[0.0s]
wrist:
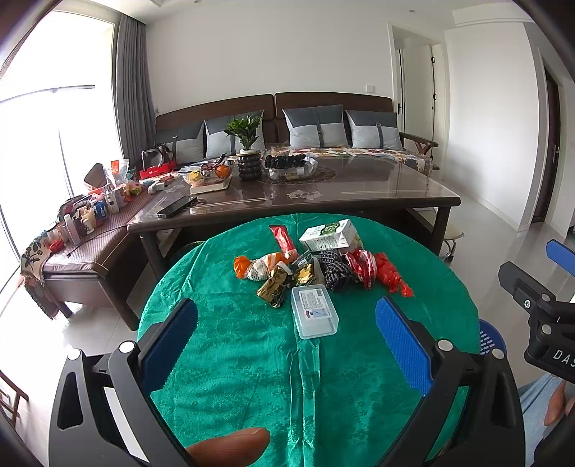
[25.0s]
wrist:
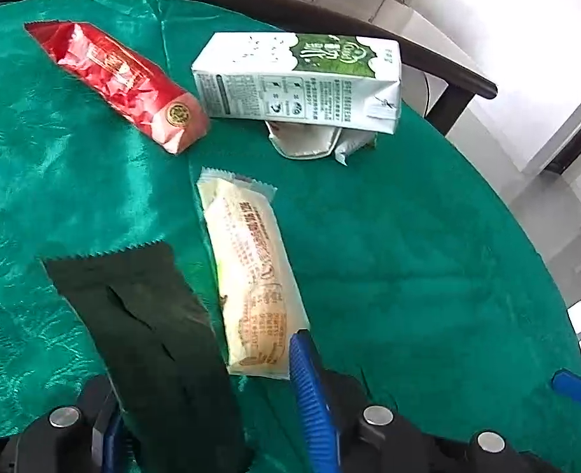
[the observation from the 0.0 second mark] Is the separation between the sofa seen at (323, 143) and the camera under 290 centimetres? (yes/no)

Yes

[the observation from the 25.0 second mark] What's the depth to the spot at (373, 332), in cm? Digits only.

18.6

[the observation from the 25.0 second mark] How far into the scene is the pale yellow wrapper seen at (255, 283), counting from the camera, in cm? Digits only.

14.1

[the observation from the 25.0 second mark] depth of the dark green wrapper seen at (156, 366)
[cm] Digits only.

8.2

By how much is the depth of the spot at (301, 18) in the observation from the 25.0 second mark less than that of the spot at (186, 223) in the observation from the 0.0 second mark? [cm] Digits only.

24.8

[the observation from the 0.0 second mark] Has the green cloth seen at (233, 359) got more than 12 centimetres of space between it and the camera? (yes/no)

Yes

